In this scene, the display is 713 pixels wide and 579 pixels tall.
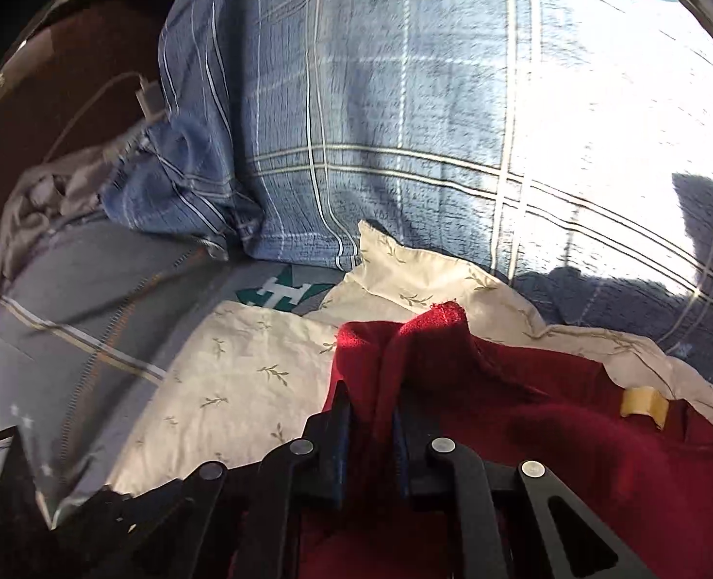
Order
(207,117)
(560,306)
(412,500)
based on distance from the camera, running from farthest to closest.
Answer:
(207,117) > (560,306) > (412,500)

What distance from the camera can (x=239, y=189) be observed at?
12.57 inches

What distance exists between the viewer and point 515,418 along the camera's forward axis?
0.11 meters

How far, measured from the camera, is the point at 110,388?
21.7 cm

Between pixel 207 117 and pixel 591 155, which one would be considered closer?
pixel 591 155

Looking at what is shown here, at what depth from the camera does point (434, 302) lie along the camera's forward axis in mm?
208

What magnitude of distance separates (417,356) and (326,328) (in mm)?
98

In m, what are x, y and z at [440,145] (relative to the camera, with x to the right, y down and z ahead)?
(0.062, -0.109, 0.201)

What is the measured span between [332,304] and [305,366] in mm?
55

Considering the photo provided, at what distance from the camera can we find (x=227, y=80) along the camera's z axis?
256mm

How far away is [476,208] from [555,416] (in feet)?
0.51

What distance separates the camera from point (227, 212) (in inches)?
12.65

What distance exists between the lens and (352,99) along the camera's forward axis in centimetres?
22.2

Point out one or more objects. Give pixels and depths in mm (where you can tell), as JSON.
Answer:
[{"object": "white cable", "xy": [125, 75]}, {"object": "tan label", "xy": [646, 406]}, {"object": "red garment", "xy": [580, 445], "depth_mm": 93}]

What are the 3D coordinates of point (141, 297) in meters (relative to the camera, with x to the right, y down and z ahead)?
(-0.249, 0.005, 0.282)

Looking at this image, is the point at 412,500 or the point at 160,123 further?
the point at 160,123

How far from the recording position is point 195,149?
0.29 meters

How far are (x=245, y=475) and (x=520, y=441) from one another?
0.364 feet
